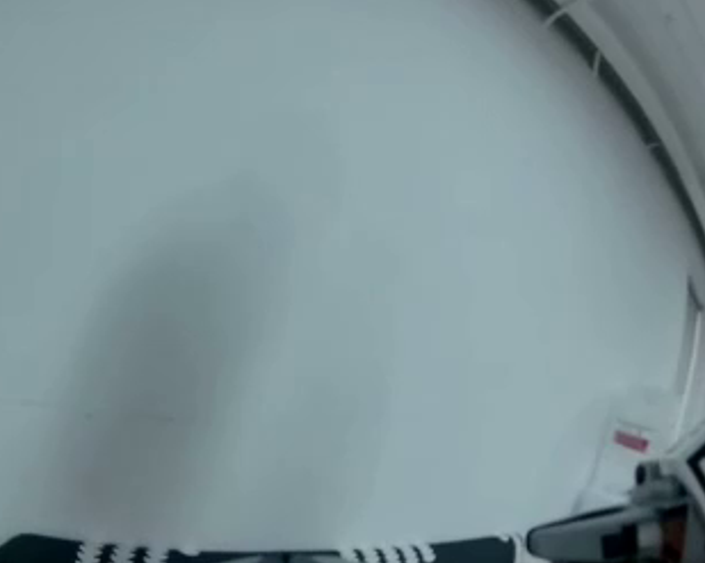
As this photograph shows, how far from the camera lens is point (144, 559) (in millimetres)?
507

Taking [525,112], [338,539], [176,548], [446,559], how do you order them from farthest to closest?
[525,112] > [446,559] > [338,539] > [176,548]

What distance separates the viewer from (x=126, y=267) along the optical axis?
611 mm

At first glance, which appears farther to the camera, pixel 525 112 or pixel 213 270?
pixel 525 112

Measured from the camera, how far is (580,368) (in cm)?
140.7

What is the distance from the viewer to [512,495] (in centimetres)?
117.0

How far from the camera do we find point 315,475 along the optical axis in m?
0.773

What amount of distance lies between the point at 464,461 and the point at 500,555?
0.506 meters

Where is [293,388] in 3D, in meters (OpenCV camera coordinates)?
(-0.134, 0.246, 0.766)

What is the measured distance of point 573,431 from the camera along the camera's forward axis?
1395mm

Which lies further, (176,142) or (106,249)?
(176,142)

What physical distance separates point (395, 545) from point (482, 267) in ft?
2.994

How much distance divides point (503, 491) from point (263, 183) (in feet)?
4.318

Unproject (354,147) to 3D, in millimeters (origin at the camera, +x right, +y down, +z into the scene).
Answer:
(12, -341, 907)

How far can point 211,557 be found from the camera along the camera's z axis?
23.20 inches

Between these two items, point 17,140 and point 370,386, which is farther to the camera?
point 370,386

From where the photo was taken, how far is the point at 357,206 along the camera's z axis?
35.15 inches

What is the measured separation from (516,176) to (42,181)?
134.6cm

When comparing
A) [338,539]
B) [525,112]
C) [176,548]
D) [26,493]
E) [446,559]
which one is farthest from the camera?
[525,112]

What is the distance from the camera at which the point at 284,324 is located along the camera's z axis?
30.31 inches

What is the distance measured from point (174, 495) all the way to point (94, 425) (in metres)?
0.248

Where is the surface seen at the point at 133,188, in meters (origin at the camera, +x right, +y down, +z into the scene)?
(-0.428, -0.217, 0.634)

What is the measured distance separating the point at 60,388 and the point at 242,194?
22.34 inches
